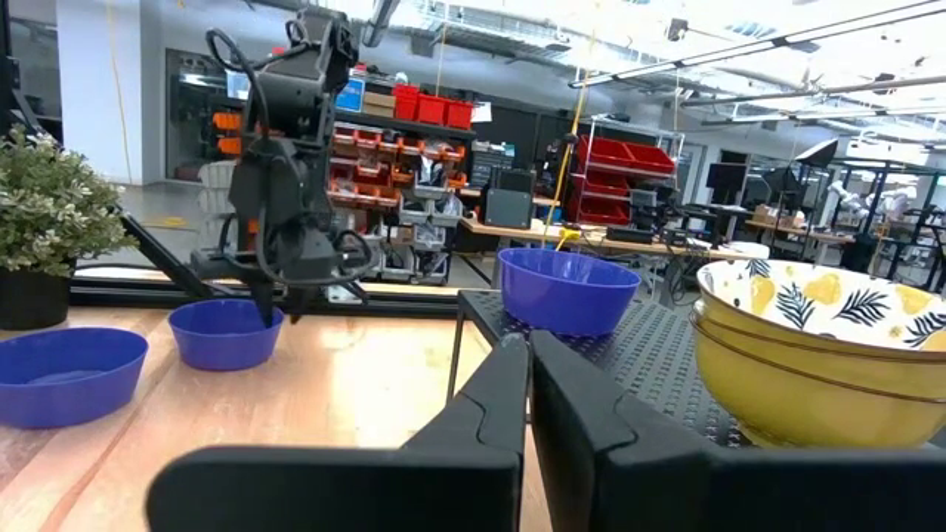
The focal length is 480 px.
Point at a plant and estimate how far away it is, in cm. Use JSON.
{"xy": [61, 223], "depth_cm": 48.6}
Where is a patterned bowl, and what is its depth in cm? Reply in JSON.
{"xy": [816, 308], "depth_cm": 27.2}
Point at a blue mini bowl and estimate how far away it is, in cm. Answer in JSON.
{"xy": [225, 339], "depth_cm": 49.7}
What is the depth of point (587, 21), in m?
4.586
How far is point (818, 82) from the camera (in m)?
4.638
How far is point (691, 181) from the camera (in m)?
4.925
